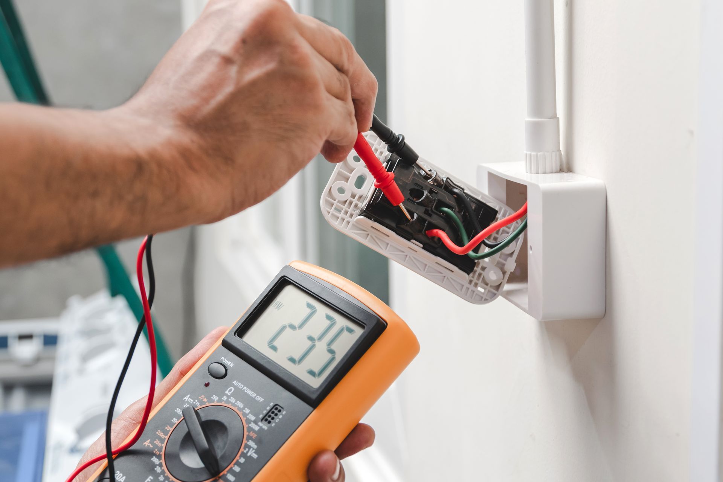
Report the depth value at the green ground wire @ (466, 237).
49.1 cm
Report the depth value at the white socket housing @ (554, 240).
44.5 cm
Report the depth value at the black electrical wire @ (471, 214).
49.4 cm
